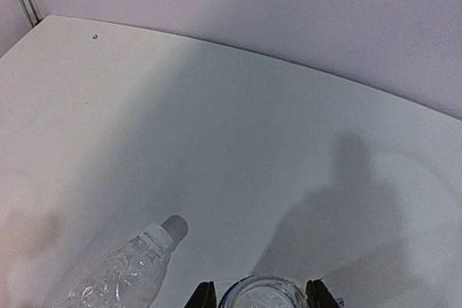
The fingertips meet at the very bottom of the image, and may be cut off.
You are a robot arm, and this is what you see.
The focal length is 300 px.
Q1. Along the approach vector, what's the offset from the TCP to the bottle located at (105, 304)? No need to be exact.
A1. 9 cm

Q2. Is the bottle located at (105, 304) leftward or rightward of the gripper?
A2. left

